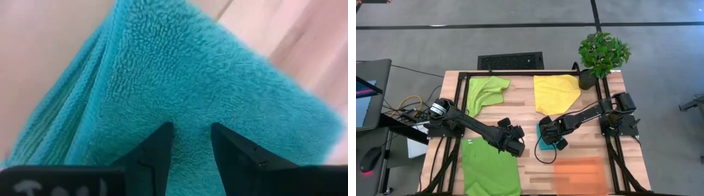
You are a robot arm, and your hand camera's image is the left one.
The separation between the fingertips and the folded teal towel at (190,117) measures 0.7 centimeters.
